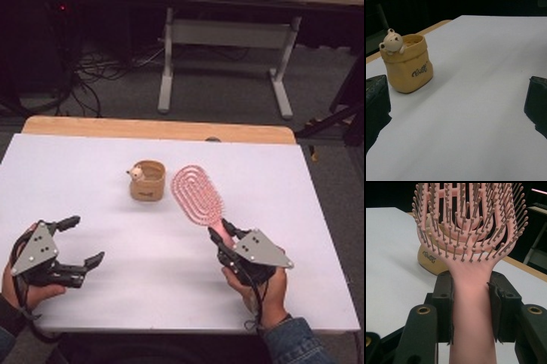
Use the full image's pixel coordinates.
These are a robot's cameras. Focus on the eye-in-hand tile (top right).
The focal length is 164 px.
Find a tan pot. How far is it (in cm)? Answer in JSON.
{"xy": [406, 64], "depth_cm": 25.8}
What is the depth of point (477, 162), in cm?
16.9
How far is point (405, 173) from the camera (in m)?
0.17
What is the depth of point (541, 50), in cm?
33.7
